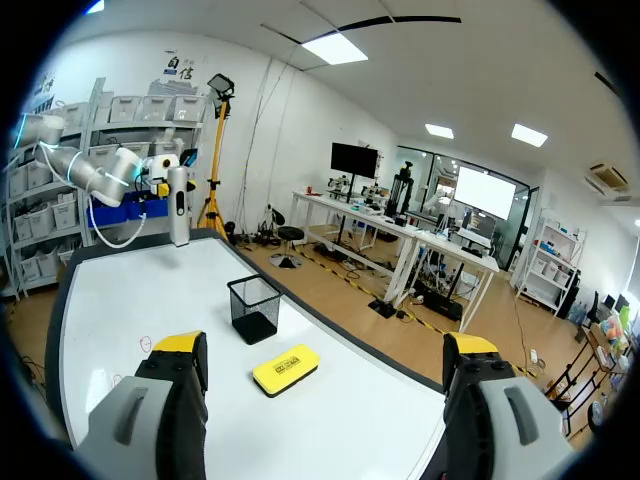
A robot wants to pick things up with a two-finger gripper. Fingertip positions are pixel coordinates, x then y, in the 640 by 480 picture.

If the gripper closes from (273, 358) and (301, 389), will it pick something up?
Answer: Yes

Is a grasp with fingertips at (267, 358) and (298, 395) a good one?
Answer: Yes

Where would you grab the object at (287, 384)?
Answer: [[275, 354], [305, 390]]

